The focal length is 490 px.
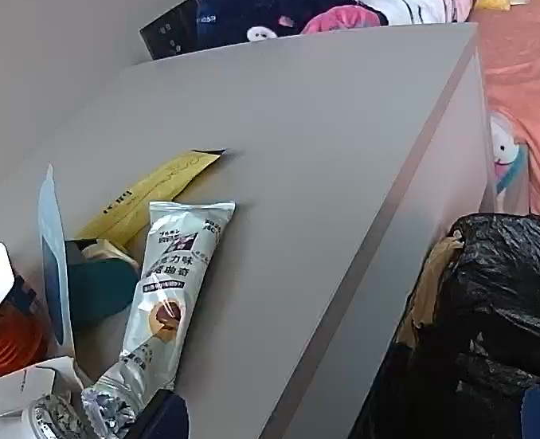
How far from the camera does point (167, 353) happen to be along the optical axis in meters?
0.211

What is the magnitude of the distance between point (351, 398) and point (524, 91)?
734 millimetres

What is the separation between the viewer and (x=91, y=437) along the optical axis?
0.194 m

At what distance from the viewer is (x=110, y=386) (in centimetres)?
18.1

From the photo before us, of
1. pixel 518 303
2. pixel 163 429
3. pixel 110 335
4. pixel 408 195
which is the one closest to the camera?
pixel 163 429

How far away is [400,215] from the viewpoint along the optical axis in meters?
0.276

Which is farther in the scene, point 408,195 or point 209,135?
point 209,135

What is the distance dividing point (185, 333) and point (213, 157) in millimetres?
145

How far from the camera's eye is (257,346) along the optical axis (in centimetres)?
21.5

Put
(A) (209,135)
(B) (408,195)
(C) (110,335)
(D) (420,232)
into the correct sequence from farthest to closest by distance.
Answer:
(A) (209,135) → (D) (420,232) → (B) (408,195) → (C) (110,335)

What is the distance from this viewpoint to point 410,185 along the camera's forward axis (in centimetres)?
28.8

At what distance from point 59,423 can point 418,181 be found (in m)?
0.242

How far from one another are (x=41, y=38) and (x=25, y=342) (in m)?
0.468

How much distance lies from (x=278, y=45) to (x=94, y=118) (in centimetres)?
23.5

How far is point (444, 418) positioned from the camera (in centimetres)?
34.4

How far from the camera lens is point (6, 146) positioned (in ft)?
1.817

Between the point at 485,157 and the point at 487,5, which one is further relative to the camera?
the point at 487,5

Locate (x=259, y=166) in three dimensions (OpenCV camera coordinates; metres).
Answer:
(-0.008, -0.036, 0.328)

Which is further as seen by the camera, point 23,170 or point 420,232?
point 23,170

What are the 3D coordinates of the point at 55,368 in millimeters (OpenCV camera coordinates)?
(-109, 70, 219)

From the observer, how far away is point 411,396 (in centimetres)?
30.1

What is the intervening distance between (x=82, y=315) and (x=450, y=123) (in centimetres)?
28.3

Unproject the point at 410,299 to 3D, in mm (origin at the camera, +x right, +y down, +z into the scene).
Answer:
(92, 52, 309)
